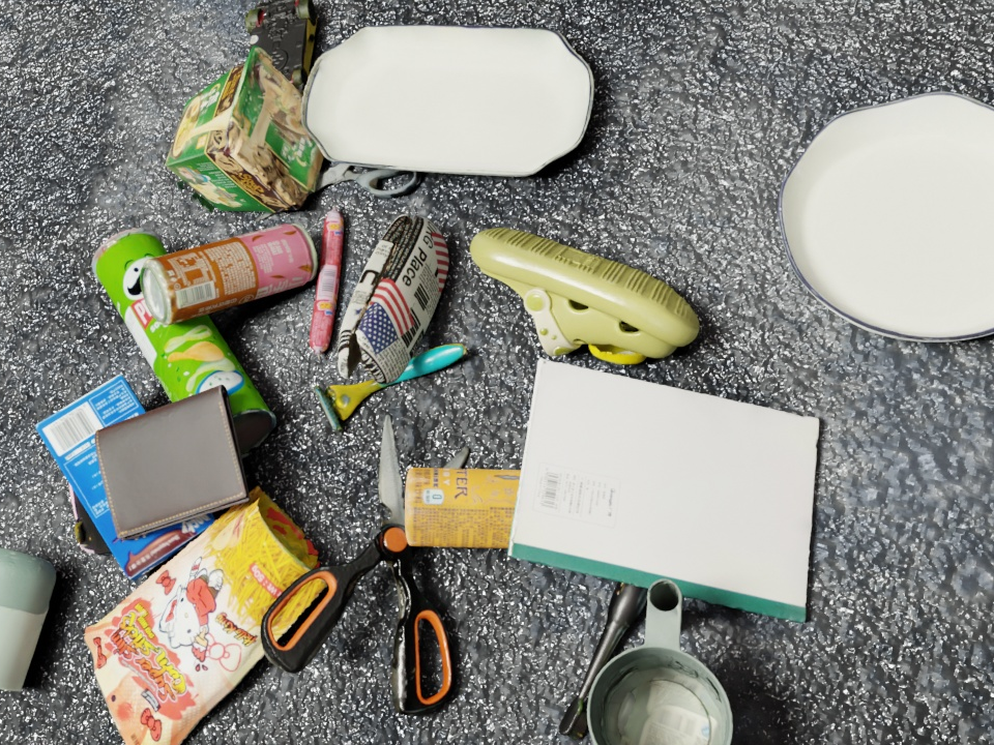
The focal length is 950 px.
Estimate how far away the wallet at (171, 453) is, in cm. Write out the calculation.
Edge pixels: (104, 488), (237, 445)
Physical size across the view ≈ 11.2 cm
Size in the image = √((237 − 104)² + (488 − 445)²) = 140 px
Distance from the camera = focal length × physical size ÷ size in the image = 950 × 11.2 ÷ 140 = 76.0 cm
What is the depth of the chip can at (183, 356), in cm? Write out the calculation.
Edge pixels: (109, 237), (249, 452)
Physical size across the view ≈ 22.9 cm
Size in the image = √((249 − 109)² + (452 − 237)²) = 257 px
Distance from the camera = focal length × physical size ÷ size in the image = 950 × 22.9 ÷ 257 = 84.6 cm
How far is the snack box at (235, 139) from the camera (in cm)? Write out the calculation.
Edge pixels: (202, 90), (302, 204)
Physical size across the view ≈ 14.2 cm
Size in the image = √((302 − 202)² + (204 − 90)²) = 152 px
Distance from the camera = focal length × physical size ÷ size in the image = 950 × 14.2 ÷ 152 = 88.8 cm
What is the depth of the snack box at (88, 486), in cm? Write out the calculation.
Edge pixels: (73, 401), (171, 556)
Physical size across the view ≈ 15.6 cm
Size in the image = √((171 − 73)² + (556 − 401)²) = 183 px
Distance from the camera = focal length × physical size ÷ size in the image = 950 × 15.6 ÷ 183 = 81.0 cm
